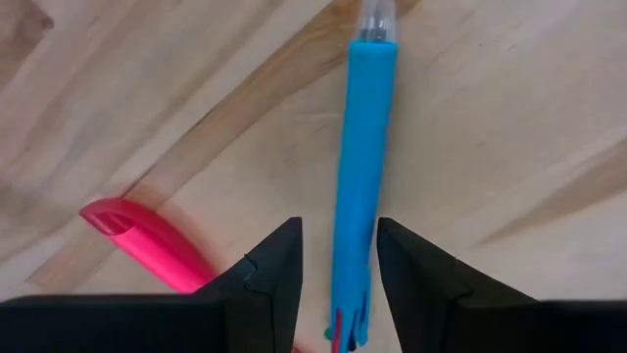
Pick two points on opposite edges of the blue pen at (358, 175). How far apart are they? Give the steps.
True size ≈ 1.3 cm
Endpoints: (339, 174), (381, 178)
Size in pixels = √((381 - 339)² + (178 - 174)²) = 42 px
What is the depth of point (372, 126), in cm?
9.2
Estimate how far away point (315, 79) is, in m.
0.093
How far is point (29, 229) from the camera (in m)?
0.113
